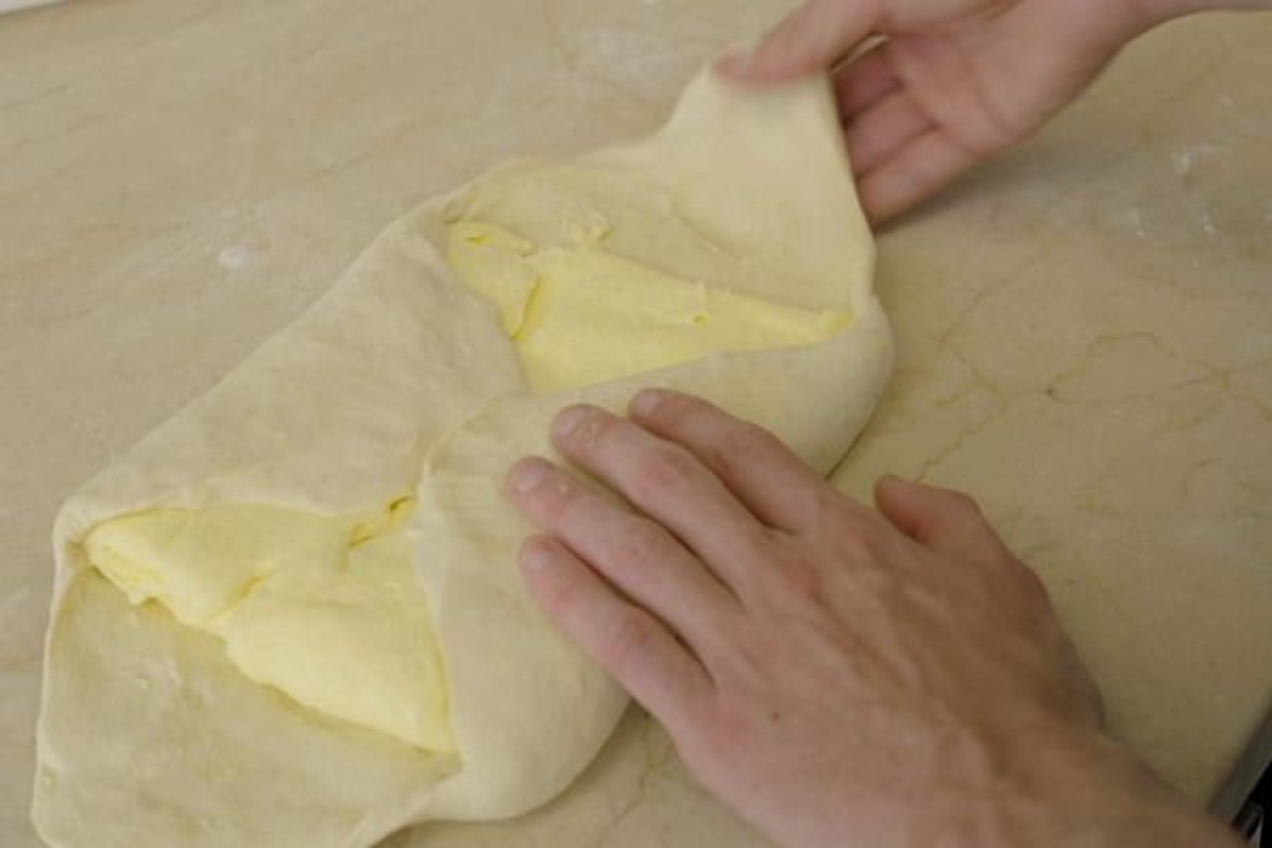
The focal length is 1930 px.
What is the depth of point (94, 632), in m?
0.67
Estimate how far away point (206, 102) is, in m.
0.95
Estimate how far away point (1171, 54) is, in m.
0.95
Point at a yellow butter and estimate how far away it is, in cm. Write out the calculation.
Pixel: (359, 562)
Edge pixels: (225, 645), (696, 283)
Apparent size = sqrt((696 - 225)^2 + (645 - 283)^2) = 594 px
True size: about 20.5 cm
Distance = focal length * true size / apparent size = 1930 * 20.5 / 594 = 66.6 cm
